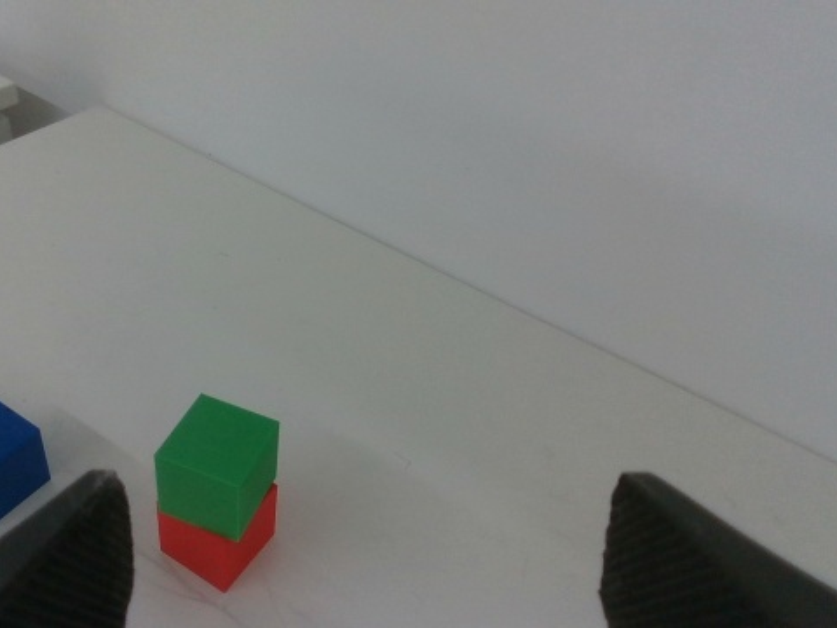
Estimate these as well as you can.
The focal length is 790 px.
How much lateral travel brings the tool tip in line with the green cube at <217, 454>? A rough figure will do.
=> left 69 mm
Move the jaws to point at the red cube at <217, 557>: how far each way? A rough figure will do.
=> left 73 mm, then down 216 mm
